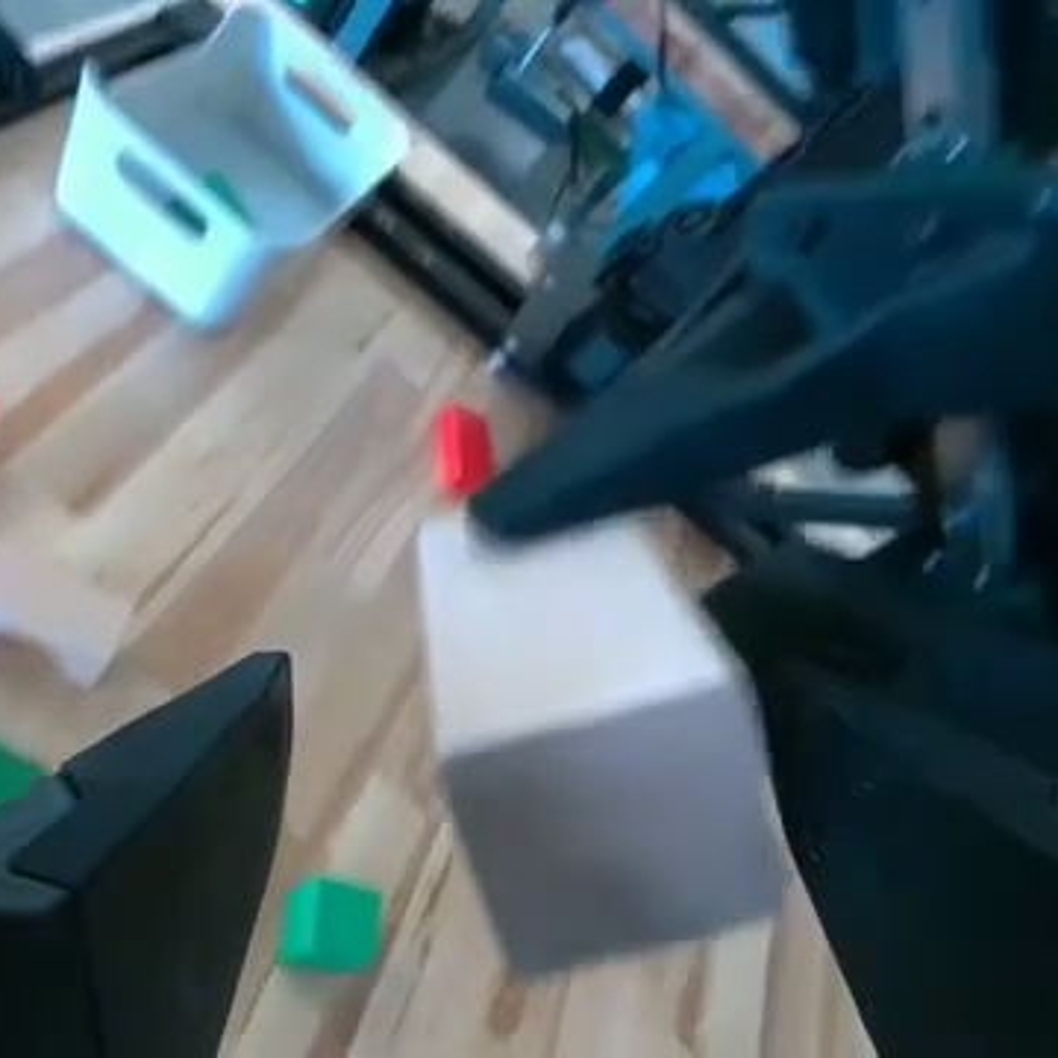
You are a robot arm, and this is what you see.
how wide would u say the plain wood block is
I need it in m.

0.030 m wide.

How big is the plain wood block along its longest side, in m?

0.048 m or so.

